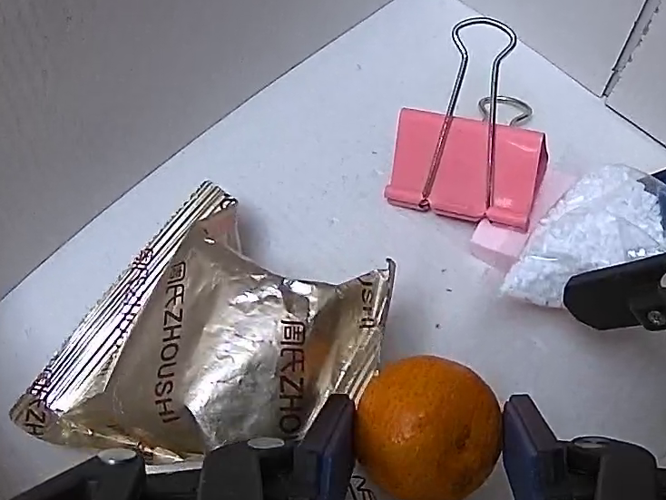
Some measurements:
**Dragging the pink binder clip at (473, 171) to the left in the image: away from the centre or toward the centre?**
toward the centre

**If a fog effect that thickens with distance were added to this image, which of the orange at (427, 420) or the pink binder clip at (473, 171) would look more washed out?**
the pink binder clip

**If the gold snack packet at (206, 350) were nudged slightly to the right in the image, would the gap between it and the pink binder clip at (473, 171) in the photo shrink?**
yes

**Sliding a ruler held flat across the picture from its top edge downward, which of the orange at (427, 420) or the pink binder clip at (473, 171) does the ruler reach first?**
the pink binder clip

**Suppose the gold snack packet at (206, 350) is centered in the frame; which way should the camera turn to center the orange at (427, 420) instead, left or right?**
right

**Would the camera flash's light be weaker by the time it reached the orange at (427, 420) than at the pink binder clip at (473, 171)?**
no

